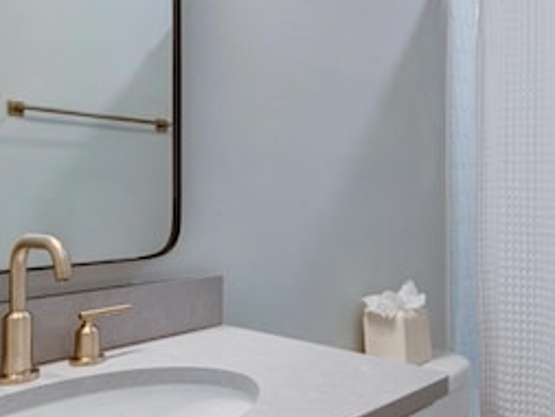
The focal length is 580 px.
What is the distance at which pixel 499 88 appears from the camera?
5.19 ft

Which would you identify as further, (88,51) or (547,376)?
(547,376)

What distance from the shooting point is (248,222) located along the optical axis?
128 centimetres

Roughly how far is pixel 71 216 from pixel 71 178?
0.06 m

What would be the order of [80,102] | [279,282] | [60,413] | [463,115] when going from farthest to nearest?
[463,115] → [279,282] → [80,102] → [60,413]

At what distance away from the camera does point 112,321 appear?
1051 millimetres

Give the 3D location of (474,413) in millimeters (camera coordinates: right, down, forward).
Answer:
(660, 674, 1852)

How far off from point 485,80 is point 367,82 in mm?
380

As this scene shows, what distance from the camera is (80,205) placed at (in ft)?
3.46

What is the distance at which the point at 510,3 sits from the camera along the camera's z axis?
1.56 meters

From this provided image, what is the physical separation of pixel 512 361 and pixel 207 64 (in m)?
1.13

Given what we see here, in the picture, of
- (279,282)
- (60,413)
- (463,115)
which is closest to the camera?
(60,413)

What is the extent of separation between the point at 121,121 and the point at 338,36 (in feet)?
2.07

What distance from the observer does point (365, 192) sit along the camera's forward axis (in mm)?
1536

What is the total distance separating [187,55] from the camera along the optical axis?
1172 millimetres

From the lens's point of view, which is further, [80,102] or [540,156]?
[540,156]

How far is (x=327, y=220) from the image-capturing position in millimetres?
1436

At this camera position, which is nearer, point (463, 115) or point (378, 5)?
point (378, 5)

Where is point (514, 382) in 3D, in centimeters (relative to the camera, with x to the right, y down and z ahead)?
(67, 49, 156)

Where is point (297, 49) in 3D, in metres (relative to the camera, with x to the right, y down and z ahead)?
(0.06, -0.37, 1.36)

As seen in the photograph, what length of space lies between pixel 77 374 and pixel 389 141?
1003 mm

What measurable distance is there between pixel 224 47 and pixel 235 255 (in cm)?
43

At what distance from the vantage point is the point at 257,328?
1299mm
